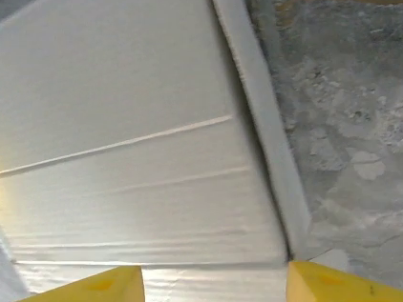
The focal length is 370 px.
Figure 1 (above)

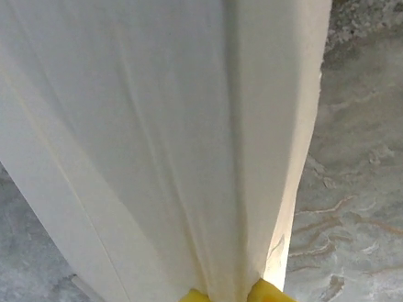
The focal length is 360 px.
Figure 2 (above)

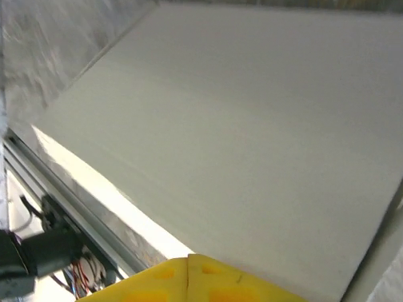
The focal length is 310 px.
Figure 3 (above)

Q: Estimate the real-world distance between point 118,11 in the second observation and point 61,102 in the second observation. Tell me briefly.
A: About 56 mm.
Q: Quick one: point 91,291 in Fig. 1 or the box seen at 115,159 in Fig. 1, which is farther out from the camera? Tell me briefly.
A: My answer is the box seen at 115,159 in Fig. 1.
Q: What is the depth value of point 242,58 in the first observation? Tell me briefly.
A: The depth is 134 mm.
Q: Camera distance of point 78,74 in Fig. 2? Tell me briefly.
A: Point 78,74 in Fig. 2 sits about 121 mm away.
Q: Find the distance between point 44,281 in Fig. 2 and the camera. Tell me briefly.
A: About 380 mm.
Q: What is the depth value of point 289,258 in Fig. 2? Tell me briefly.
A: 150 mm or so.
